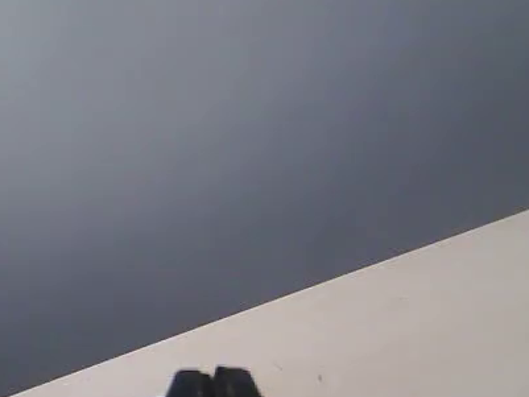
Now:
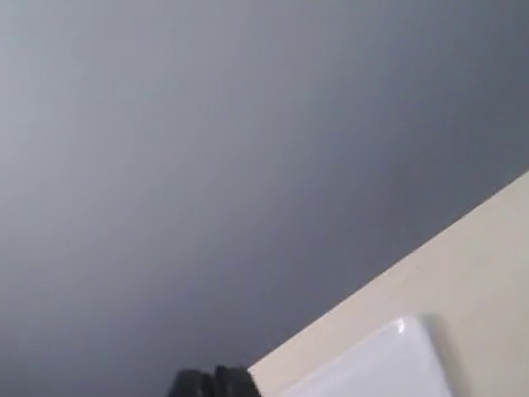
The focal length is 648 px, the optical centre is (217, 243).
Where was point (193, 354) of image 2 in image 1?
[82, 320]
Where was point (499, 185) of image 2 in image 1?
[413, 244]
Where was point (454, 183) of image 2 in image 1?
[375, 231]
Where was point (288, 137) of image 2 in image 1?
[238, 139]
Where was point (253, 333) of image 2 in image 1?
[148, 316]
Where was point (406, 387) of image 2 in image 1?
out of view
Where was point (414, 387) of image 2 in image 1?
out of view
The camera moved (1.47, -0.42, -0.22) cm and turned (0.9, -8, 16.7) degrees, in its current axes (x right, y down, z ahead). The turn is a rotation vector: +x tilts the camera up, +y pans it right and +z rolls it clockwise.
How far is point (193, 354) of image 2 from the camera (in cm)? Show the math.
Match in image 1: (82, 320)
Lens distortion: small
Corrected for the turn = (82, 320) rotated by (-0.9, 8, -16.7) degrees = (202, 351)
Disparity in x = 202 - 193 = 9 px, too small to triangulate
Depth by eye ~ 105.4 cm
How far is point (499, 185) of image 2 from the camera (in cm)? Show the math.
Match in image 1: (413, 244)
Lens distortion: small
Corrected for the turn = (413, 244) rotated by (-0.9, 8, -16.7) degrees = (508, 181)
Disparity in x = 508 - 499 = 9 px, too small to triangulate
Depth by eye ~ 88.3 cm
